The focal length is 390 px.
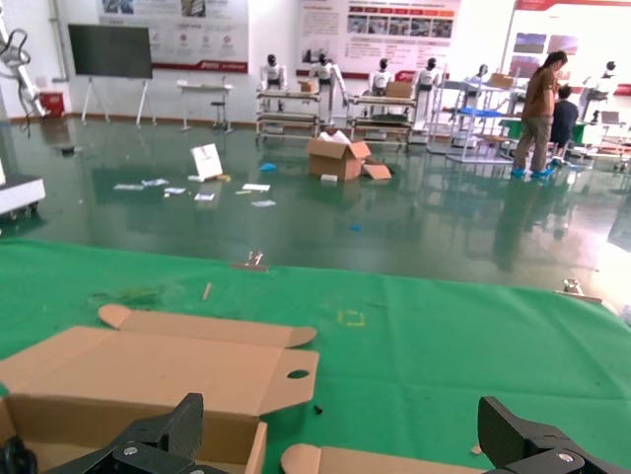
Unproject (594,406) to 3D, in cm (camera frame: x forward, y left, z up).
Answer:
(44.3, -32.0, -19.3)

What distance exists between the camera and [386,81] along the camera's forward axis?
621.3 cm

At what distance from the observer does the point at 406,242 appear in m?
2.977

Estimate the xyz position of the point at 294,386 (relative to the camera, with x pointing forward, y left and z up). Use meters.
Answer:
(0.392, 0.024, -0.150)

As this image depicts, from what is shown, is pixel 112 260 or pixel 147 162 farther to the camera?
pixel 147 162

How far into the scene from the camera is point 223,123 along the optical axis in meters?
6.503

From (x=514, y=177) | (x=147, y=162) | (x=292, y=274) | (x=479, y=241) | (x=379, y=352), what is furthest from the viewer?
(x=514, y=177)

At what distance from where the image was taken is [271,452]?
367 mm

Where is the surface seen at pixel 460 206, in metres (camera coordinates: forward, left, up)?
(3.918, -1.455, 0.330)

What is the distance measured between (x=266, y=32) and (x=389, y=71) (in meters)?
2.046

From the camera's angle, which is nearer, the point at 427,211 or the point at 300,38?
the point at 427,211

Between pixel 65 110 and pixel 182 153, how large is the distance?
3043 mm

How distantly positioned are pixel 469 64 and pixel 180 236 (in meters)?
5.493

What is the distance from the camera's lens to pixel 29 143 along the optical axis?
494.4cm

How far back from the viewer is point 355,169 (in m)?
4.320

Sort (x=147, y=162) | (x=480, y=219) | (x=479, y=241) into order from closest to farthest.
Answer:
1. (x=479, y=241)
2. (x=480, y=219)
3. (x=147, y=162)

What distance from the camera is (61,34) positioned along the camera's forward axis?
6.040 m

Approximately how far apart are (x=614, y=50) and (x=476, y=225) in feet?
15.367

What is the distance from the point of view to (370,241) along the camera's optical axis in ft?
9.631

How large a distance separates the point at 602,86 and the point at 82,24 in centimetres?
818.0

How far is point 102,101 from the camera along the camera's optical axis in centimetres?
638.3

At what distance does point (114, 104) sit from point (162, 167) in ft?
9.678
